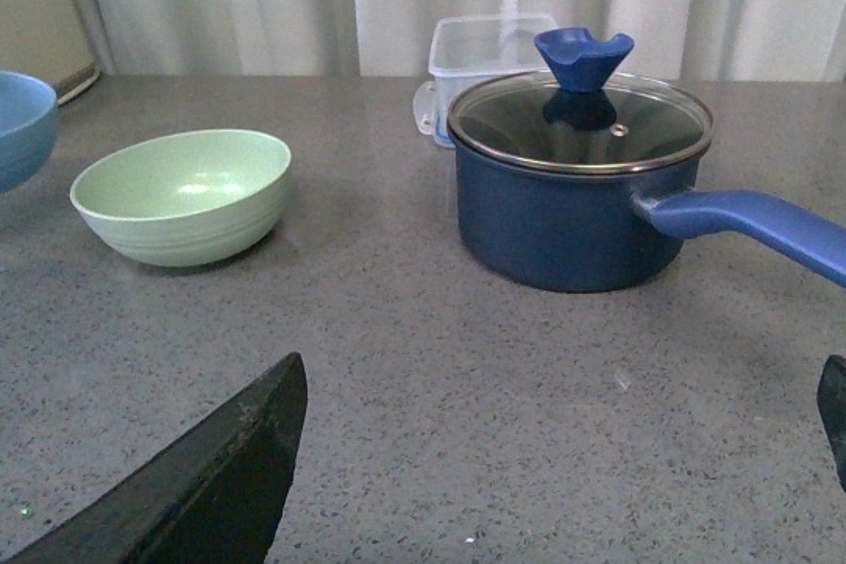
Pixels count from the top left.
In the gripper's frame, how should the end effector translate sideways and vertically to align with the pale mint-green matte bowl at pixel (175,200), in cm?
Go 25.2 cm left and 14.2 cm down.
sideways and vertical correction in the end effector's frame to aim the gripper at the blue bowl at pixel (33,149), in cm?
Go 31.6 cm left and 8.7 cm down.
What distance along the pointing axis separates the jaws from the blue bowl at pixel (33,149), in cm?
Something like 30.1 cm.
